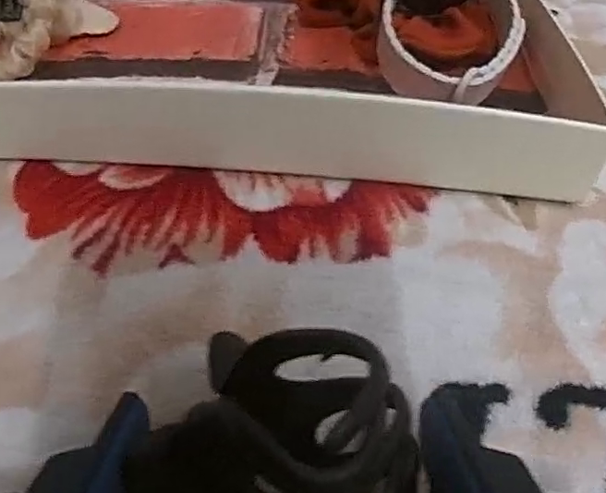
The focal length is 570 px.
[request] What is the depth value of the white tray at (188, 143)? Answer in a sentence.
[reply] The camera sees the white tray at (188, 143) at a depth of 18 centimetres.
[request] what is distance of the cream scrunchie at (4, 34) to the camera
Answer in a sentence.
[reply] The scene depth at the cream scrunchie at (4, 34) is 21 centimetres.
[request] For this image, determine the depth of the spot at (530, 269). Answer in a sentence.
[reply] Along the camera's viewing axis, the spot at (530, 269) is 17 centimetres out.
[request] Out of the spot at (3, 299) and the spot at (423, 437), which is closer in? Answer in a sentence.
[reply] Of the spot at (3, 299) and the spot at (423, 437), the shallower in depth is the spot at (423, 437).
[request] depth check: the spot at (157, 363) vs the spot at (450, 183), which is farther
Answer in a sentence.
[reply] Looking at the spot at (157, 363) and the spot at (450, 183), the one further back is the spot at (450, 183).
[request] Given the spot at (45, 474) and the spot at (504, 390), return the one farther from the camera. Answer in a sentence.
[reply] Seen from the camera, of the spot at (45, 474) and the spot at (504, 390) the further one is the spot at (504, 390).
